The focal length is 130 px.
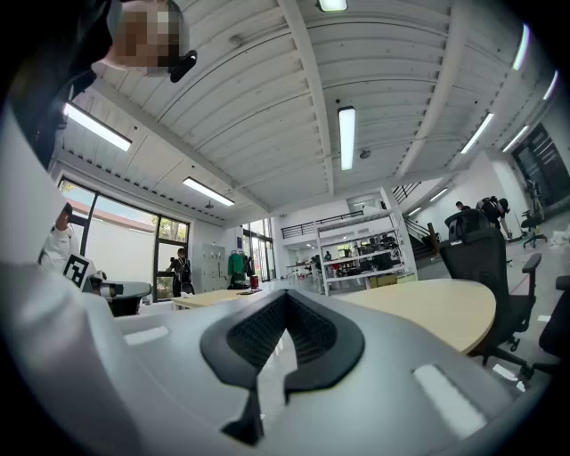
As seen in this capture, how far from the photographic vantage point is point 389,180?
2.952 metres

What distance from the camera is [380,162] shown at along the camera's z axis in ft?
8.166

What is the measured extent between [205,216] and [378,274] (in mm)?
4792

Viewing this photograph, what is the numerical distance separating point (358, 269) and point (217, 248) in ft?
12.090

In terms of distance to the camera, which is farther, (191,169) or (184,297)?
(191,169)

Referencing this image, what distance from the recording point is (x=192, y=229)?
3.303 meters

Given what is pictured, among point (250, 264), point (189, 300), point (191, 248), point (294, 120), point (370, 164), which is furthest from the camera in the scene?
point (250, 264)

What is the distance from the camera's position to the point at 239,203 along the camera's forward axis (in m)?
3.522

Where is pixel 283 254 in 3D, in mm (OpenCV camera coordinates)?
(-196, 1102, 4761)

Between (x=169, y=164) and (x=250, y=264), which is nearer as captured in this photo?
(x=169, y=164)

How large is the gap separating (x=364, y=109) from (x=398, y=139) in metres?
1.094

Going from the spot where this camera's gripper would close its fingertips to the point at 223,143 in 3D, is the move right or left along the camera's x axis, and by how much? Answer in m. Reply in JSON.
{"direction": "left", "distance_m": 0.961}

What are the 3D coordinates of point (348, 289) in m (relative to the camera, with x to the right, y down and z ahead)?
(1.420, 1.581, 2.867)

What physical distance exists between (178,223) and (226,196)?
1.740 metres

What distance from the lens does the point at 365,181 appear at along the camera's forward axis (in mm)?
3175

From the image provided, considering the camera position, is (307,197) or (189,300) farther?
(307,197)

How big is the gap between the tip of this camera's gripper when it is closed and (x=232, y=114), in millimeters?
1976

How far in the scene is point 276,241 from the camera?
4843mm

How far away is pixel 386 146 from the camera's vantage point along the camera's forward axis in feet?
6.645

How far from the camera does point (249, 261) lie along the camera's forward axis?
14.874 feet

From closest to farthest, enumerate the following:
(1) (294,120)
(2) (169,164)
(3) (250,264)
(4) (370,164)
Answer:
(1) (294,120) → (2) (169,164) → (4) (370,164) → (3) (250,264)

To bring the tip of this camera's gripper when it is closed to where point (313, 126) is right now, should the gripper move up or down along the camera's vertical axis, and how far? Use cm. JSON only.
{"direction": "up", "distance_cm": 144.1}

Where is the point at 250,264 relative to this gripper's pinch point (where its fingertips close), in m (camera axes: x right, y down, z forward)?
(-1.352, 1.409, 4.439)

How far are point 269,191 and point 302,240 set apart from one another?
2248 mm

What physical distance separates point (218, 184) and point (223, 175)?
0.450 meters

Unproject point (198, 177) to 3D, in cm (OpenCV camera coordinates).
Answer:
(-177.8, -90.1, 226.3)

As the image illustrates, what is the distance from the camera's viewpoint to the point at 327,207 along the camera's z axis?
15.587 ft
